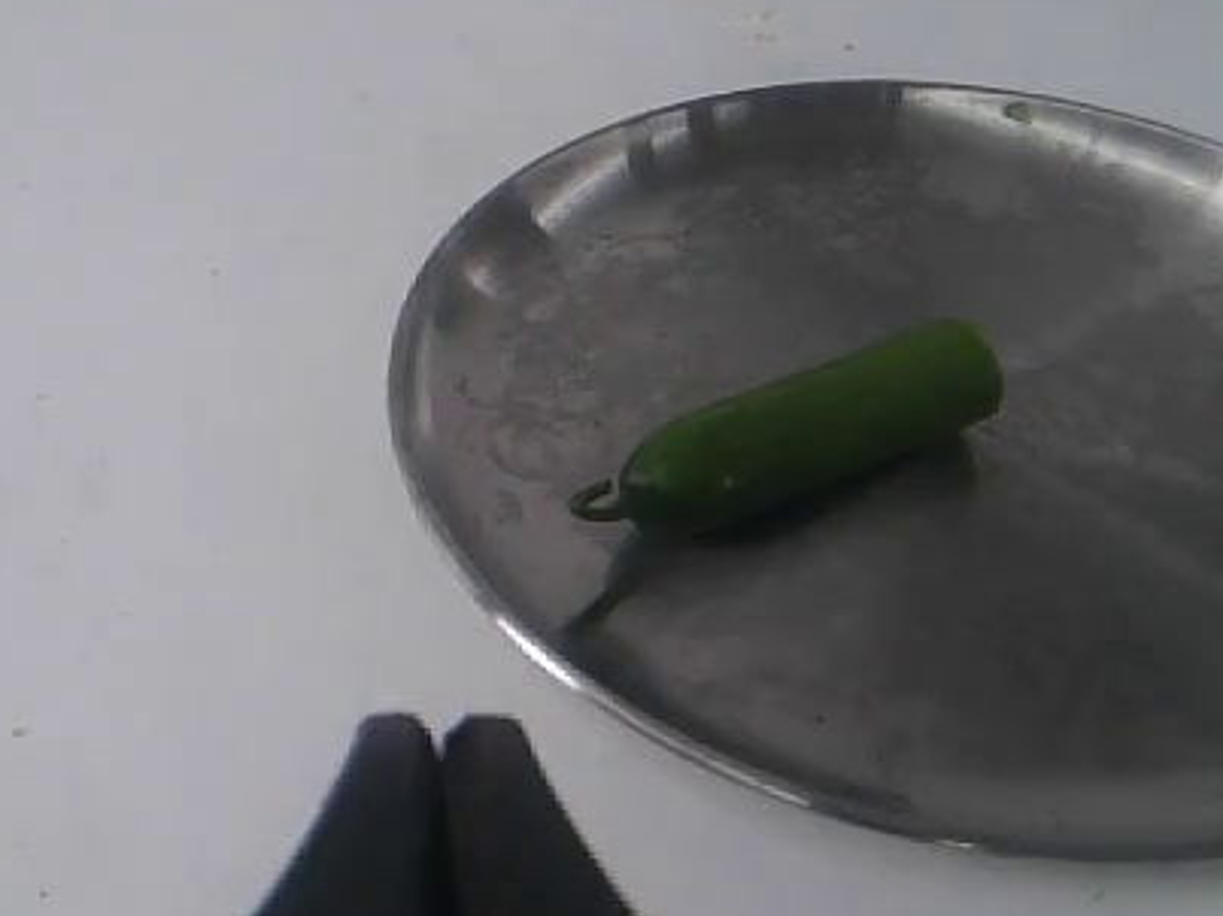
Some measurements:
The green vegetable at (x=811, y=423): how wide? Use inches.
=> 1.0 inches wide.
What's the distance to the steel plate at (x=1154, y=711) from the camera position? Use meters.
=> 0.275 meters.
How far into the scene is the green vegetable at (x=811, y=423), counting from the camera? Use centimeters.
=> Looks like 30.8 centimeters.
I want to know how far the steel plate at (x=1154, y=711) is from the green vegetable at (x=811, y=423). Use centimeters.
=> Around 8.2 centimeters.
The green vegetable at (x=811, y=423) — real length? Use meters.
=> 0.095 meters.
